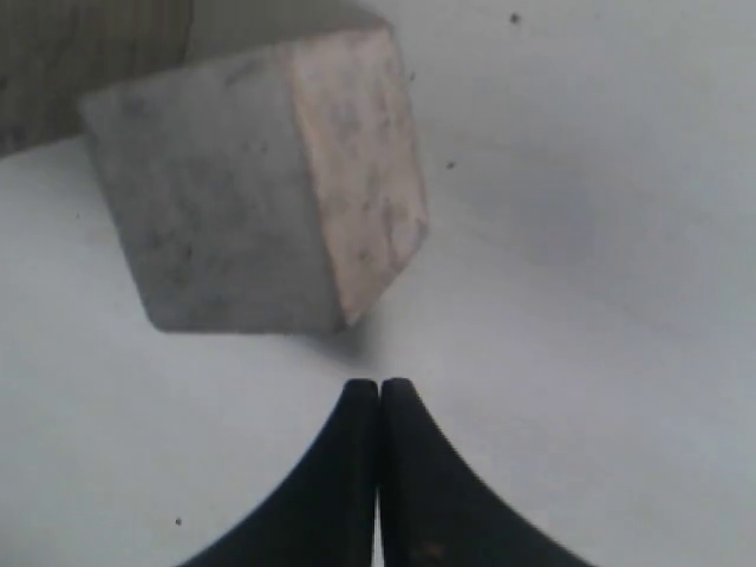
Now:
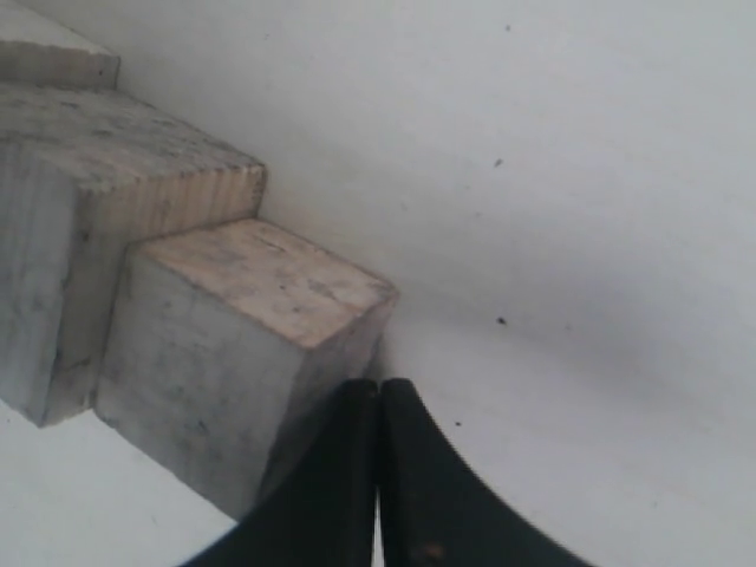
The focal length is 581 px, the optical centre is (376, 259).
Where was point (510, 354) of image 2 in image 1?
[514, 71]
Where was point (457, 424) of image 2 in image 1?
[446, 168]
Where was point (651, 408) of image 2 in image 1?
[678, 122]
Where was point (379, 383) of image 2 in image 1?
on the gripper
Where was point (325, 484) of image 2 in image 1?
on the gripper
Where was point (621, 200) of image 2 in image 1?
out of view
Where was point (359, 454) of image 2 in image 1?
on the gripper
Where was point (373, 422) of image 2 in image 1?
on the gripper
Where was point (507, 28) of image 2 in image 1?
out of view
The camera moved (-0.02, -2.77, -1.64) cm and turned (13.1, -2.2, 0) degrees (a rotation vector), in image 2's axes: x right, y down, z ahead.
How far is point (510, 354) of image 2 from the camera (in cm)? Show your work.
In image 1: (514, 71)
Lens distortion: small
With the camera's turn undone = (514, 71) rotated by (-13.1, 2.2, 0) degrees = (531, 209)
Shift in y = 209 - 354 = -145 px
Pixels from centre = 209 - 259 = -50 px
Depth = (focal length × move down - pixels from centre × move ahead) / shift = (581 × (-2.77) - (-50) × (-1.64)) / (-145) = (-1609.37 - 82) / (-145) = -1691.37 / (-145) = 11.7 cm
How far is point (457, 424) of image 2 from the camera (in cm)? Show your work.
In image 1: (446, 168)
Lens distortion: small
With the camera's turn undone = (446, 168) rotated by (-13.1, 2.2, 0) degrees = (468, 302)
Shift in y = 302 - 424 = -122 px
Pixels from centre = 302 - 259 = 43 px
Depth = (focal length × move down - pixels from centre × move ahead) / shift = (581 × (-2.77) - 43 × (-1.64)) / (-122) = (-1609.37 - (-70.52)) / (-122) = -1538.85 / (-122) = 12.6 cm
